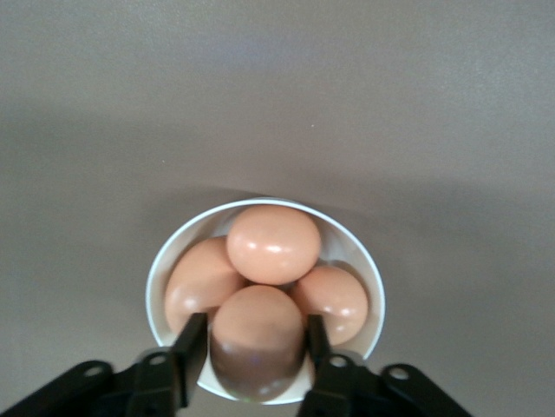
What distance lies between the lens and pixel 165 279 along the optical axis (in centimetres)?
17.3

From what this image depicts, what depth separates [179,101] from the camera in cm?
18.4

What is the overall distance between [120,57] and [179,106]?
0.04 m

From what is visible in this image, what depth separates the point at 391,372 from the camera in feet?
0.35

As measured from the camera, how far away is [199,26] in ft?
0.56

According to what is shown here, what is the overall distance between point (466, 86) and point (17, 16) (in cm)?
23.8

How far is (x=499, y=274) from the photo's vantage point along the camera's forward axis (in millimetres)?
212

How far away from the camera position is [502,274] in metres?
0.21

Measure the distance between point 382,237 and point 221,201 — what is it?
10.0 centimetres

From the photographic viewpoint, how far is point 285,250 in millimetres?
156

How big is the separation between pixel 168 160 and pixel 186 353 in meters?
0.11

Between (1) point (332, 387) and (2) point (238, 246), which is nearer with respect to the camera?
(1) point (332, 387)

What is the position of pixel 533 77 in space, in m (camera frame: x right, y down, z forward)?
(0.135, -0.070, 0.177)

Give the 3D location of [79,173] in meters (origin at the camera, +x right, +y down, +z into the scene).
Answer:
(-0.118, -0.022, 0.197)

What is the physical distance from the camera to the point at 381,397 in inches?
4.08

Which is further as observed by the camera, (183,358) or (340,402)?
(183,358)

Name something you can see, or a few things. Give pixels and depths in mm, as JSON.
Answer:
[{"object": "egg", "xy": [257, 339], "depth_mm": 133}]

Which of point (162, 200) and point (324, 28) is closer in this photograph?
point (324, 28)
